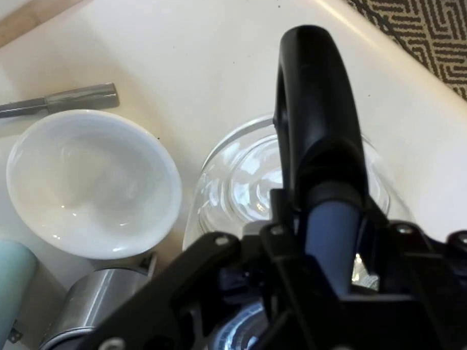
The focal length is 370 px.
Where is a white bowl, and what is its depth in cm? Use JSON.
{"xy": [94, 187], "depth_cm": 33.8}
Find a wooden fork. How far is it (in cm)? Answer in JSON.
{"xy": [0, 34], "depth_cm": 28.0}
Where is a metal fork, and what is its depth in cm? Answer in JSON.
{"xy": [76, 98], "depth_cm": 30.2}
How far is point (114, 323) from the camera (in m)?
0.09
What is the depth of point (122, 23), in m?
0.28
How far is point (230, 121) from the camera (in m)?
0.32
